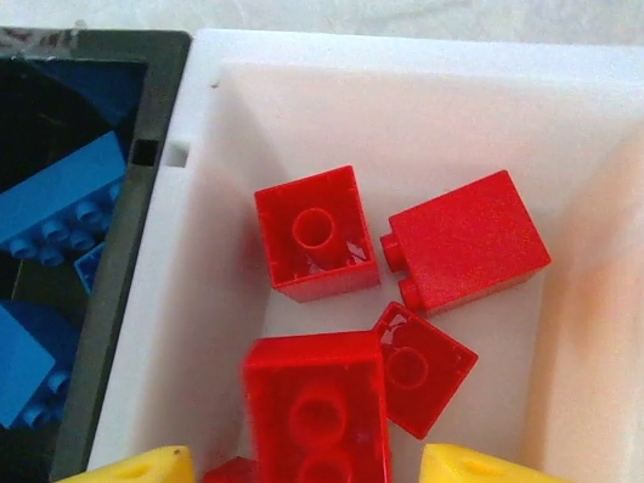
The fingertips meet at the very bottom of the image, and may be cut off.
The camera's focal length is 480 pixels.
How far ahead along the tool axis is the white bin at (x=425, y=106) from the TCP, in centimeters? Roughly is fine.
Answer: 6
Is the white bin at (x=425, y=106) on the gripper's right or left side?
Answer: right
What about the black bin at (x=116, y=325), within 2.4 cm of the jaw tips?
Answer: No
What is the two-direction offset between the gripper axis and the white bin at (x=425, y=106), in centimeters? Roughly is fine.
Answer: right by 3, up by 6
